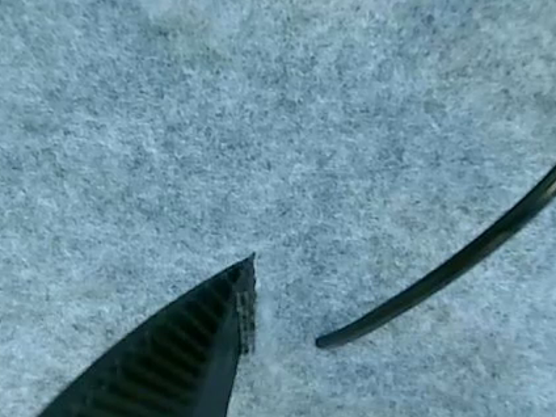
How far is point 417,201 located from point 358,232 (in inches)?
0.62

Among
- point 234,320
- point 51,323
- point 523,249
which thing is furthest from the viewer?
point 51,323

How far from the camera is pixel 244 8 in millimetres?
122

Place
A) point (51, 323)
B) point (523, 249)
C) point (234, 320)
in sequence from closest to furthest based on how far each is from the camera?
point (234, 320) < point (523, 249) < point (51, 323)

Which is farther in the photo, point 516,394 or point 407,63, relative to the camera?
point 516,394

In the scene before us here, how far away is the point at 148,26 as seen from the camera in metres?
0.126

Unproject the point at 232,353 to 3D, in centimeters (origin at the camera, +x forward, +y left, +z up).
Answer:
(11.8, 0.9, -2.9)

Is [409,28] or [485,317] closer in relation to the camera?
[409,28]

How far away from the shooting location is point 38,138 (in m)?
0.141

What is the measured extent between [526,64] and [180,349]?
89 millimetres

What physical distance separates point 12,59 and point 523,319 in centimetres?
13.5

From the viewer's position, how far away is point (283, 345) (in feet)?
0.516

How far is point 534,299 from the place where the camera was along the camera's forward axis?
0.144 m

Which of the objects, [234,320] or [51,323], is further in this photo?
[51,323]

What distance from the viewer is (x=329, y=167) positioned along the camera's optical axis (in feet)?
0.443

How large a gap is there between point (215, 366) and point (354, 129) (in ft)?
0.194

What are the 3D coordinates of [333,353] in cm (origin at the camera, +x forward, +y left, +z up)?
(15.6, -1.5, -3.8)

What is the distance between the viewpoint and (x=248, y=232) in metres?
0.144

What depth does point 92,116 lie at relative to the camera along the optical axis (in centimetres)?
13.6

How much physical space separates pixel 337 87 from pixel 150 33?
0.042 meters

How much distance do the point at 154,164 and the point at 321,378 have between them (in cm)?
7.2

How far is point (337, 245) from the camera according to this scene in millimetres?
143

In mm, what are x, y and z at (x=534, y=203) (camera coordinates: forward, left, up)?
(132, -57, 1)
